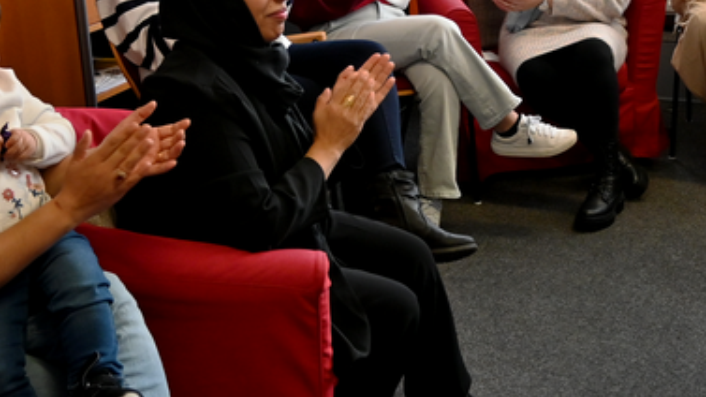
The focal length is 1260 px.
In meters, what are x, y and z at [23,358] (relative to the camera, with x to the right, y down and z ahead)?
(-0.50, 0.24, 1.91)

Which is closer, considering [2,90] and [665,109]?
[2,90]

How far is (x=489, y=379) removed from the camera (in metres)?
2.95

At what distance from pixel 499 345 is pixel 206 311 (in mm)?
1168

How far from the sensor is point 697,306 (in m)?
3.28

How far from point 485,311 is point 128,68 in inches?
46.0

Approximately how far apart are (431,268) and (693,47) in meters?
1.98

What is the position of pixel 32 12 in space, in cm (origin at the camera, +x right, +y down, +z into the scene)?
(-95, -55, 370)

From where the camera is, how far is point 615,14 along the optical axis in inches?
161

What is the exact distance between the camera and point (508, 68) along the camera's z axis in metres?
4.12

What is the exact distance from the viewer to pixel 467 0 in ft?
14.5

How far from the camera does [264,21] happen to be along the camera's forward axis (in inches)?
92.4

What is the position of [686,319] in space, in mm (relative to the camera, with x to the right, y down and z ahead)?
(832, 302, 3205)

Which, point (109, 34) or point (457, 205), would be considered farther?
point (457, 205)

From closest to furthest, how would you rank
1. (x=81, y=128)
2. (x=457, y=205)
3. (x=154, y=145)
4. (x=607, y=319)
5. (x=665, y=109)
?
(x=154, y=145)
(x=81, y=128)
(x=607, y=319)
(x=457, y=205)
(x=665, y=109)

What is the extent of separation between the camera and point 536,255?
144 inches

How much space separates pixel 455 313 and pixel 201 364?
1254 mm

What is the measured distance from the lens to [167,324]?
2.16m

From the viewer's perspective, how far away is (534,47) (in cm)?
405

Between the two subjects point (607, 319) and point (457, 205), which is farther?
point (457, 205)

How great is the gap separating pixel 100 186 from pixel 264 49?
1.94 feet

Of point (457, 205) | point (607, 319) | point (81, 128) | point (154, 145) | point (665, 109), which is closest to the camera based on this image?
point (154, 145)

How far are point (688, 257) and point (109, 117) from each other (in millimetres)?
1822
